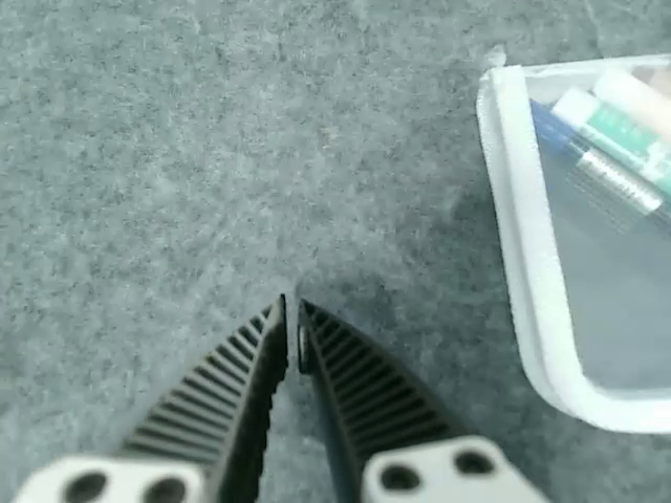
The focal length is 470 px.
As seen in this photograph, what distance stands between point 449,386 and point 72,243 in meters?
0.16

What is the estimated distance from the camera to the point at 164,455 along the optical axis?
84 mm

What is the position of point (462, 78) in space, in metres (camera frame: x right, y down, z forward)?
(0.056, -0.079, 0.209)

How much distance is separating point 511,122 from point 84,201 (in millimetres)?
173

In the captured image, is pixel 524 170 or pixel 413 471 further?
pixel 524 170

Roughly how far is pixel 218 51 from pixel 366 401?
0.18 metres

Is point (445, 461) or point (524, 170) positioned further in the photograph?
point (524, 170)

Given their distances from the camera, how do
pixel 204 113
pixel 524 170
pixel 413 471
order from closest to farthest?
pixel 413 471 < pixel 524 170 < pixel 204 113

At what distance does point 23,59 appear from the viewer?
0.22 meters

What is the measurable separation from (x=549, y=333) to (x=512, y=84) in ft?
0.29

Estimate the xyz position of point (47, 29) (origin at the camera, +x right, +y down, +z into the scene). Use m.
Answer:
(-0.138, -0.110, 0.227)

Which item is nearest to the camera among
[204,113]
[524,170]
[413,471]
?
[413,471]

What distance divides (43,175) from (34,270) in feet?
0.14

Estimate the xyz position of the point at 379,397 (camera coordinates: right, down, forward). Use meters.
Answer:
(0.009, 0.030, 0.102)

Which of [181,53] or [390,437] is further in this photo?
[181,53]

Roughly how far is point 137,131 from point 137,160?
1.5cm

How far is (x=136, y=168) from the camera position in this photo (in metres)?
0.20

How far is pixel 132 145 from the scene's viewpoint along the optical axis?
0.680 feet

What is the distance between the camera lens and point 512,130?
0.17m

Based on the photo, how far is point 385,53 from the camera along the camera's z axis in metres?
0.21

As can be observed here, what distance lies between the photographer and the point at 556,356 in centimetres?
14.6

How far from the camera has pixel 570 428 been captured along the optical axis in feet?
0.55

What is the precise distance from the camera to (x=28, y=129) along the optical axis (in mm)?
212
